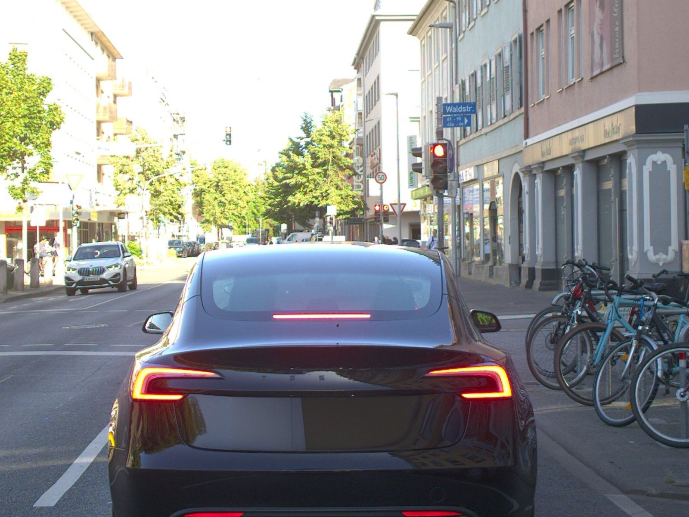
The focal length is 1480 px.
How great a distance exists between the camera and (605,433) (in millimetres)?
11042

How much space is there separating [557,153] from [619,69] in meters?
7.28

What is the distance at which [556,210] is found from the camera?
37366 millimetres

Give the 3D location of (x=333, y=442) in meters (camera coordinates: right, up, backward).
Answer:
(-0.04, -0.71, -5.70)

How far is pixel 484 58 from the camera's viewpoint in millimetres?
50834

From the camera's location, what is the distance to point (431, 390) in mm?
5767

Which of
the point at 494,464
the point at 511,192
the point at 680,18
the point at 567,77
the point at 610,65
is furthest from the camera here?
the point at 511,192

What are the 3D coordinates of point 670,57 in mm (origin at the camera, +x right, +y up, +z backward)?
(5999, 3674, -27231)

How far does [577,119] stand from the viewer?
1363 inches

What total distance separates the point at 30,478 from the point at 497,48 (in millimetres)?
40299

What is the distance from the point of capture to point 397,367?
224 inches

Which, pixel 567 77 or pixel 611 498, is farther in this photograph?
pixel 567 77

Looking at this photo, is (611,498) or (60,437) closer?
(611,498)

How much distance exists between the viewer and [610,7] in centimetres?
3058

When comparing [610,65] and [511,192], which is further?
[511,192]

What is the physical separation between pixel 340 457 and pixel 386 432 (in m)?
0.20

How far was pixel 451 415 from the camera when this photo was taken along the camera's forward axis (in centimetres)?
572

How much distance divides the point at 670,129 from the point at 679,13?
83.6 inches

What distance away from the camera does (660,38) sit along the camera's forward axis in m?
27.3

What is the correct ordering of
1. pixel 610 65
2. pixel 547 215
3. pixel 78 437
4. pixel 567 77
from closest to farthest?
pixel 78 437 → pixel 610 65 → pixel 567 77 → pixel 547 215

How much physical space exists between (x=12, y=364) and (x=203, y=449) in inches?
485

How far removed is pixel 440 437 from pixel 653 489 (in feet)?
11.0

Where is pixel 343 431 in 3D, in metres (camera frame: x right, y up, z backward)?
(0.00, -0.67, -5.74)
